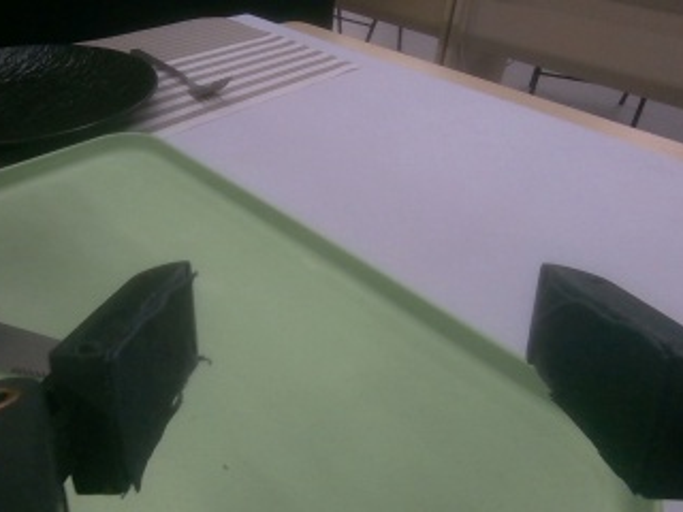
<question>Pixel (178, 380) closer than 2 in to the lens? Return a boolean.</question>
<answer>False</answer>
<question>Does the camera see pixel (464, 233) from a shorter distance than pixel (244, 423)? Return a boolean.</question>
<answer>False</answer>
<question>Give the depth of pixel (402, 289) relative to the camera. [inches]</question>
<answer>9.5</answer>
<question>Quick check: how far is pixel (86, 359) from pixel (178, 380) (inches)?</question>
<answer>0.9</answer>
<question>Tell which is farther away: pixel (86, 359) or pixel (477, 321).</question>
<answer>pixel (477, 321)</answer>
<question>Say the depth of pixel (291, 410). [inches]</question>
<answer>7.6</answer>
